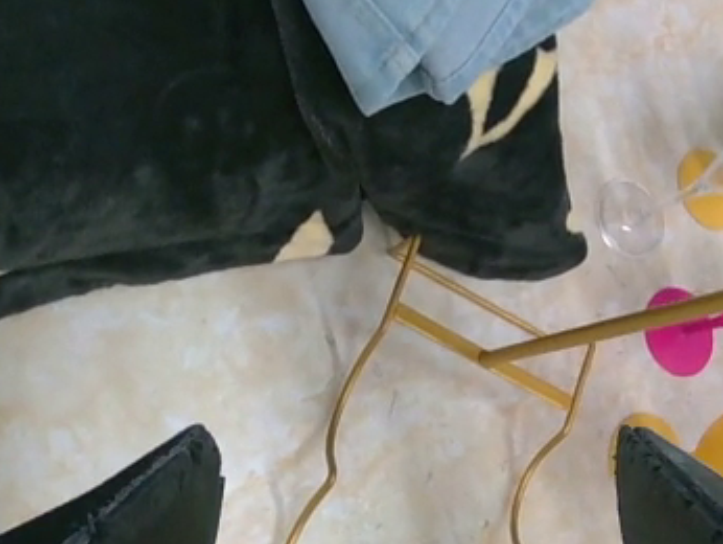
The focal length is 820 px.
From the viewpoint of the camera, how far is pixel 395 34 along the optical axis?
0.38 meters

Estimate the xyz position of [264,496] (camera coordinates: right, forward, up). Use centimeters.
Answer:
(-6.0, 49.7, -13.8)

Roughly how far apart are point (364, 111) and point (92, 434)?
240 millimetres

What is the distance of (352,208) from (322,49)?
118mm

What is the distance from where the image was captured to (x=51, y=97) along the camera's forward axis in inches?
13.47

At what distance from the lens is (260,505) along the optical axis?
0.49m

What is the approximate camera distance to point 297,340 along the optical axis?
0.53 m

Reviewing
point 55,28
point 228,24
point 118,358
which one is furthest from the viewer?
point 118,358

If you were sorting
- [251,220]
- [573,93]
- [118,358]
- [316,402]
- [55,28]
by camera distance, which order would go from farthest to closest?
[573,93], [316,402], [118,358], [251,220], [55,28]

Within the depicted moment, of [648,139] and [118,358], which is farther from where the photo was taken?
[648,139]

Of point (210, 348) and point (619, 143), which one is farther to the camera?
point (619, 143)

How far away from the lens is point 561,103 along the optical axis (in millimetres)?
670

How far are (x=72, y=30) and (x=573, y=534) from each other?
45.8 centimetres

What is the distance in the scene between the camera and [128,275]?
45.5 cm

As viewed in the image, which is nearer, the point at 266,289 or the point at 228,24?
the point at 228,24

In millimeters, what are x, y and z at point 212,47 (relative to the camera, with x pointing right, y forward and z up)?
(-65, 372, 98)

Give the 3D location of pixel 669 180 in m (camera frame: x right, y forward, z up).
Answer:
(0.266, 0.697, 0.078)

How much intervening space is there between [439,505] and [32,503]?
25.2 cm

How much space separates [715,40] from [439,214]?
0.41 meters

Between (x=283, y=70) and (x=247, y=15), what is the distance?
0.03 metres

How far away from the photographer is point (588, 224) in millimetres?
651

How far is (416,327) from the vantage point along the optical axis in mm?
512

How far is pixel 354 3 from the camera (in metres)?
0.37
